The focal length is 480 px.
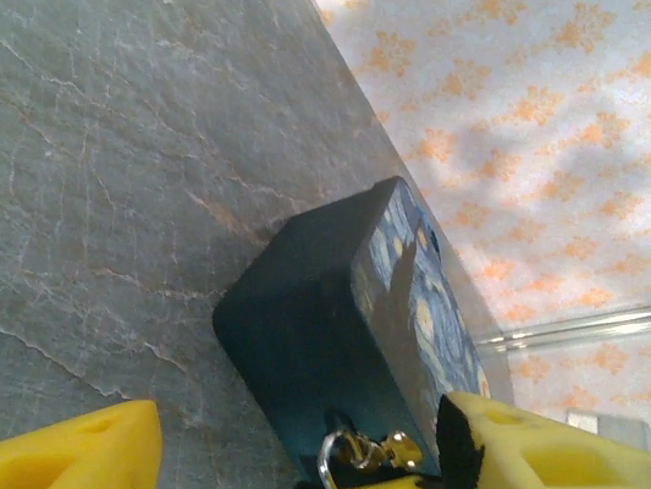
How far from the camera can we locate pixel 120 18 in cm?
21.8

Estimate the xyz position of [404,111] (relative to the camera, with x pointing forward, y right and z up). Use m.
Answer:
(0.596, 0.097, 0.163)

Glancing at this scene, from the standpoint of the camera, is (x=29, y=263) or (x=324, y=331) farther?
(x=324, y=331)

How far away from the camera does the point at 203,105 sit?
0.258 metres

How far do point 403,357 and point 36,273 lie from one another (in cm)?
14.5

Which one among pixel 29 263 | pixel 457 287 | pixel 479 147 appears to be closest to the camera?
pixel 29 263

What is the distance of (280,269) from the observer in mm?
221

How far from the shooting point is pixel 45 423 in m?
0.141

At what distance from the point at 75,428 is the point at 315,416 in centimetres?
15.8

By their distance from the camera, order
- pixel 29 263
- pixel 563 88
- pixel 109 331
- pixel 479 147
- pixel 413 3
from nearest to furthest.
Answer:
1. pixel 29 263
2. pixel 109 331
3. pixel 413 3
4. pixel 563 88
5. pixel 479 147

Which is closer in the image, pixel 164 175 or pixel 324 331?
pixel 324 331

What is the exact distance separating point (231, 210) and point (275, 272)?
2.06 inches

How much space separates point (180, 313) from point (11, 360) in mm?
73

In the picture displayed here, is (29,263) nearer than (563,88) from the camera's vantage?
Yes

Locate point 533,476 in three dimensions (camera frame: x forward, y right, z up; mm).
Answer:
(62, 26, -29)

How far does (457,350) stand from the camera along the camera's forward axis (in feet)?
0.940

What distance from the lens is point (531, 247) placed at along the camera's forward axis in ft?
2.508

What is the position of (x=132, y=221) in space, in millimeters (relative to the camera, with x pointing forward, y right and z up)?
(193, -79, 9)

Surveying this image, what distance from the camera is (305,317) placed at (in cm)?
19.6

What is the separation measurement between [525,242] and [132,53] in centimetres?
67.6

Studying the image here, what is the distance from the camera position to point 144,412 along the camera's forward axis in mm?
84

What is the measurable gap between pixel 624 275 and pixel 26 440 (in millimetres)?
898

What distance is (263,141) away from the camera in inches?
12.07
